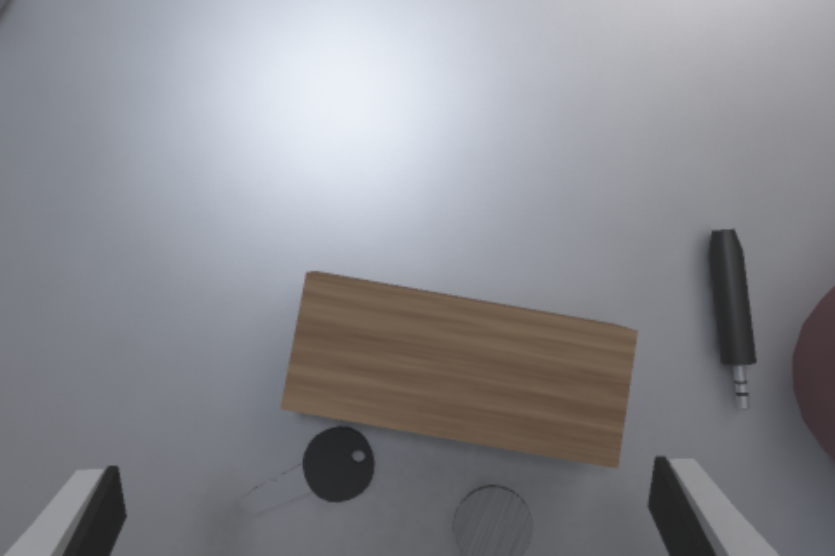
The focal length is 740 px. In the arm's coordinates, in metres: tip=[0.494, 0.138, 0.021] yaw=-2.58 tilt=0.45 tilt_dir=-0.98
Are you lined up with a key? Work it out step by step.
Key: pixel (319, 471)
Going straight down, the gripper lands at: (392, 421)
Gap right in the image ~ -0.023 m
Gap up in the image ~ -0.019 m
Image right, in the arm's axes = (cos(yaw), sin(yaw)) = (cos(-2.58), sin(-2.58)) = (-0.846, -0.533)
Image up, in the arm's axes = (-sin(yaw), cos(yaw)) = (0.533, -0.846)
Move = gap right * image right + gap up * image up = -0.023 * (-0.846, -0.533) + (-0.019) * (0.533, -0.846) = (0.009, 0.028) m
Goal = tip + move = (0.494, 0.138) + (0.009, 0.028) = (0.503, 0.166) m
Distance to move = sqrt(0.009**2 + 0.028**2) = 0.029 m
Lined up (within 0.02 m)? 0.029 >= 0.02, so no
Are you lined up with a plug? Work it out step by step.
Plug: pixel (733, 308)
Going straight down, the gripper lands at: (392, 421)
Gap right in the image ~ 0.104 m
Gap up in the image ~ 0.029 m
Image right, in the arm's axes = (cos(yaw), sin(yaw)) = (cos(-2.58), sin(-2.58)) = (-0.846, -0.533)
Image up, in the arm's axes = (-sin(yaw), cos(yaw)) = (0.533, -0.846)
Move = gap right * image right + gap up * image up = 0.104 * (-0.846, -0.533) + 0.029 * (0.533, -0.846) = (-0.073, -0.080) m
Goal = tip + move = (0.494, 0.138) + (-0.073, -0.080) = (0.421, 0.058) m
Distance to move = sqrt((-0.073)**2 + (-0.080)**2) = 0.108 m
Lined up (within 0.02 m)? 0.108 >= 0.02, so no
